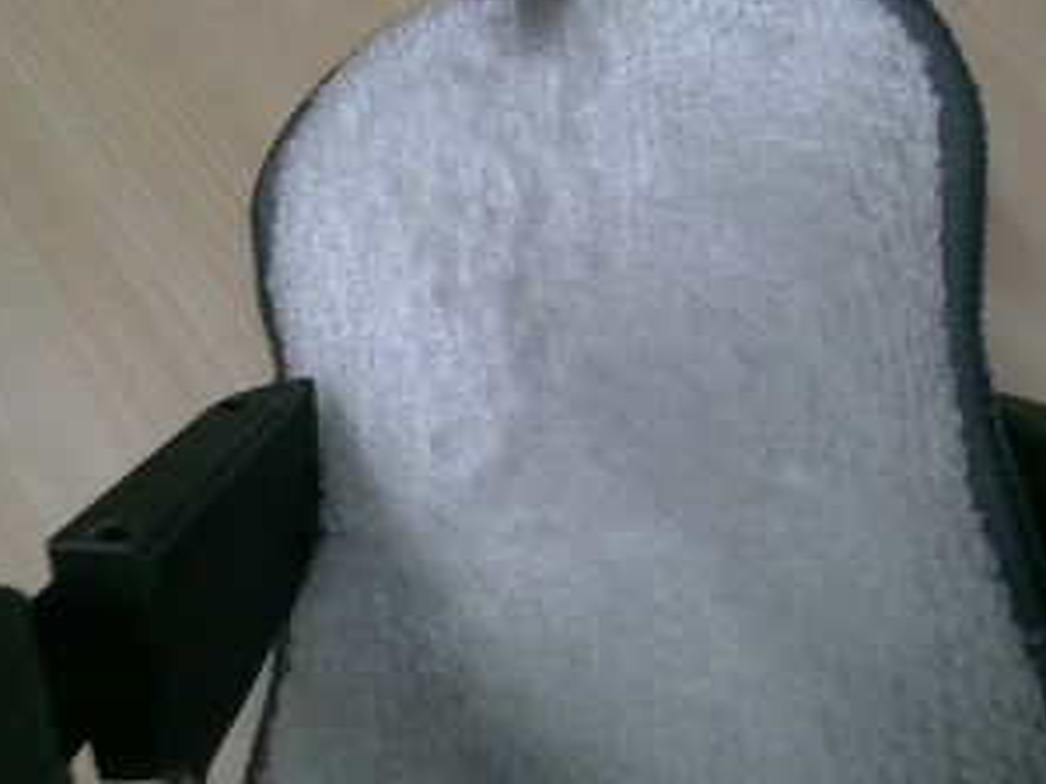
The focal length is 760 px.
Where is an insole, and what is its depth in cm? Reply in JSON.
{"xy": [655, 379], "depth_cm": 8.7}
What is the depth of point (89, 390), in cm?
11.6
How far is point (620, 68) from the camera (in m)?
0.098
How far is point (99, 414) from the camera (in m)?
0.115
